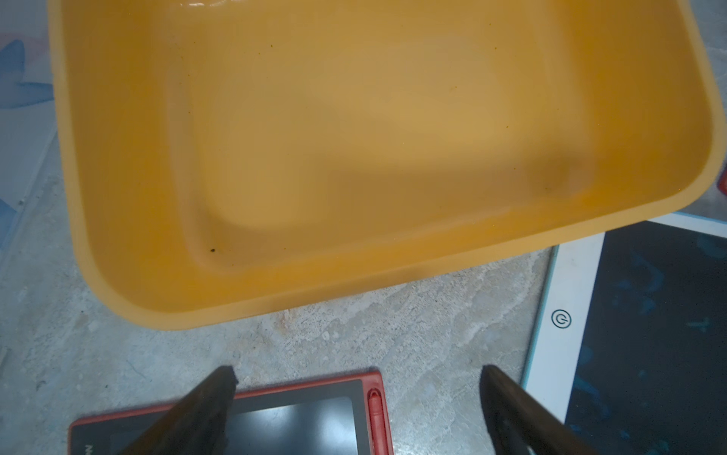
What forward distance along the gripper's axis separates the fingertips from the white tablet near (627, 364)?
0.063 m.
Check whether the white tablet near (627, 364) lies right of the TCP.
Yes.
